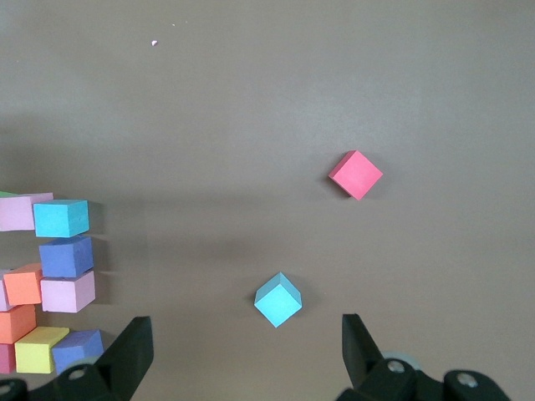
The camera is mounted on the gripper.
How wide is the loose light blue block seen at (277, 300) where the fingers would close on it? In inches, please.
3.0 inches

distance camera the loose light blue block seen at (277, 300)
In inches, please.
22.2 inches

